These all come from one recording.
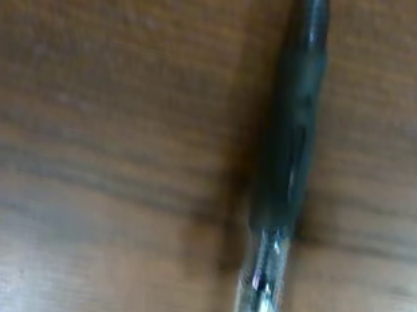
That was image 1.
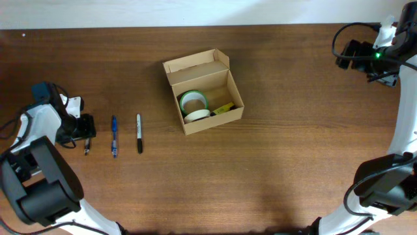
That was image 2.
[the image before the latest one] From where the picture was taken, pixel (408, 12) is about 3.7 inches away.
